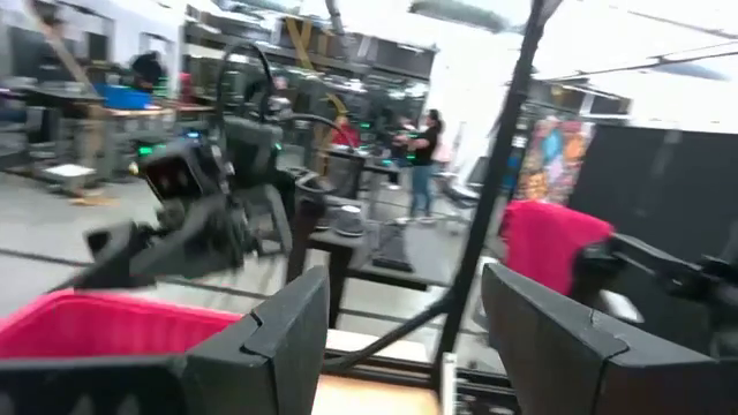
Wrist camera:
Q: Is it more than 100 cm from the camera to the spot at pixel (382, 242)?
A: yes
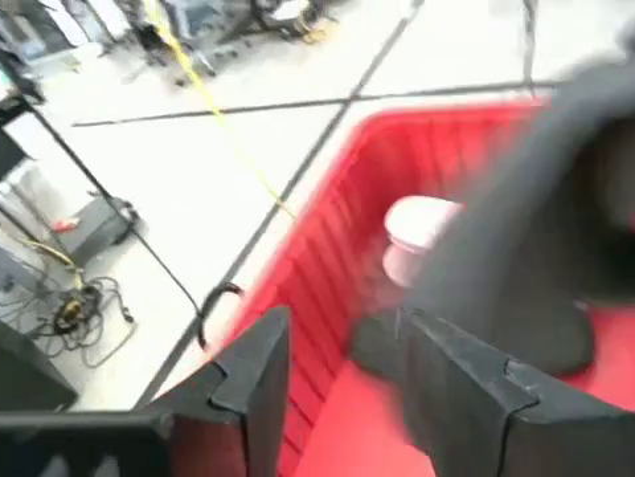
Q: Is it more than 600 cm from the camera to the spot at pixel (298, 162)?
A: no
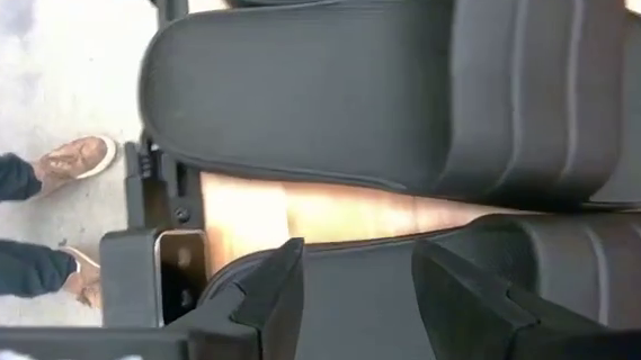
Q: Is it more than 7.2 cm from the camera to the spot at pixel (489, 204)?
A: yes
